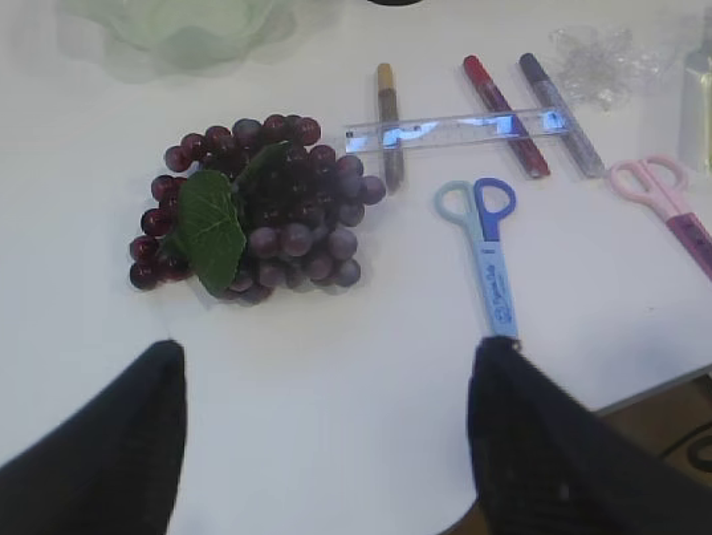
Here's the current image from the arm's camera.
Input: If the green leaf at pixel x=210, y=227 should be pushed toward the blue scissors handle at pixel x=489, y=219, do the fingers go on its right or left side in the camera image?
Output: left
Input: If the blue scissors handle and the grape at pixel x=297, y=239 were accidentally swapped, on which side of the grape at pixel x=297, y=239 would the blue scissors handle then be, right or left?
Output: left
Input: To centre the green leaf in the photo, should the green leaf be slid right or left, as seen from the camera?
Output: right
